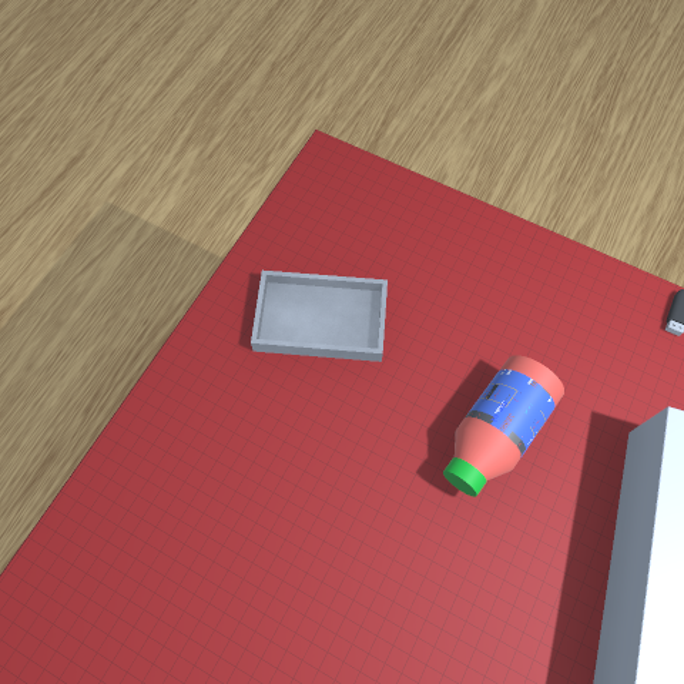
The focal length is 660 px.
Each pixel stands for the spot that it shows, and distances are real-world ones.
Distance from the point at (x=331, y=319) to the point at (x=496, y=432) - 173 mm
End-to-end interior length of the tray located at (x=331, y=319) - 101 mm
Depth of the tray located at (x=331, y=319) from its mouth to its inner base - 14 mm
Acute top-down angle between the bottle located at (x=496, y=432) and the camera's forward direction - 37 deg
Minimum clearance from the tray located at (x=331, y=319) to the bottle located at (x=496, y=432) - 84 mm
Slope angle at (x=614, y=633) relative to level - 90 deg
